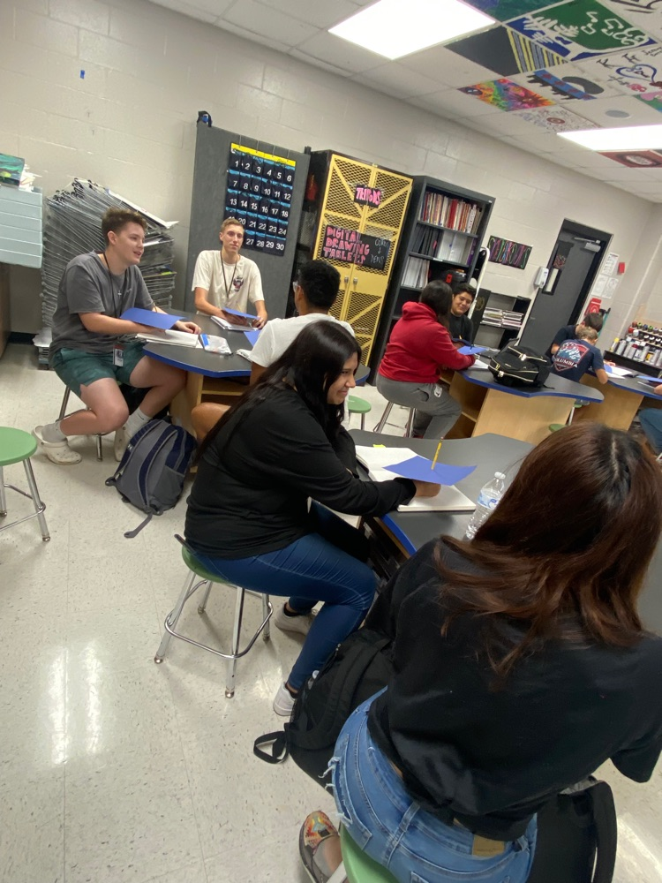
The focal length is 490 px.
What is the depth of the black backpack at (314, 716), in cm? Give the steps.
Edge pixels: (362, 627), (279, 763)
Actual size ≈ 34.2 cm
Apparent size = sqrt((362 - 279)^2 + (763 - 627)^2) = 159 px
Distance = focal length * actual size / apparent size = 490 * 34.2 / 159 = 105.4 cm
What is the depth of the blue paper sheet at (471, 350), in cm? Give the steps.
Edge pixels: (457, 349), (489, 349)
Actual size ≈ 24.6 cm
Apparent size = 489 - 457 = 32 px
Distance = focal length * actual size / apparent size = 490 * 24.6 / 32 = 376.7 cm
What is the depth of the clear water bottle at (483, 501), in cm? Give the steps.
Edge pixels: (503, 473), (465, 539)
Actual size ≈ 22.0 cm
Apparent size = sqrt((503 - 465)^2 + (539 - 473)^2) = 76 px
Distance = focal length * actual size / apparent size = 490 * 22.0 / 76 = 141.8 cm
